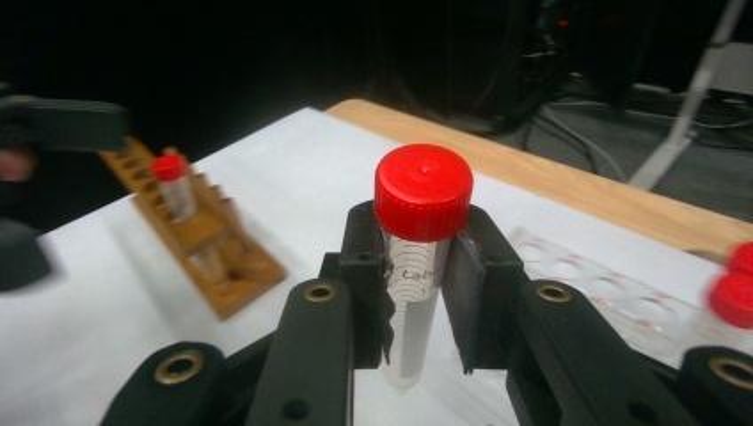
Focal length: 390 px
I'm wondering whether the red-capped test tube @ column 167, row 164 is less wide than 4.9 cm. yes
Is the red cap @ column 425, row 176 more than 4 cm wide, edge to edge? no
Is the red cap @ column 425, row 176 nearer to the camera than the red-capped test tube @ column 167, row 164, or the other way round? red cap
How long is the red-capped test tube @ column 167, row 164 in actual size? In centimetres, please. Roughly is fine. 5
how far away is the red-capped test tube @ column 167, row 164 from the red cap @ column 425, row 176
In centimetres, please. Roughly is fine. 26
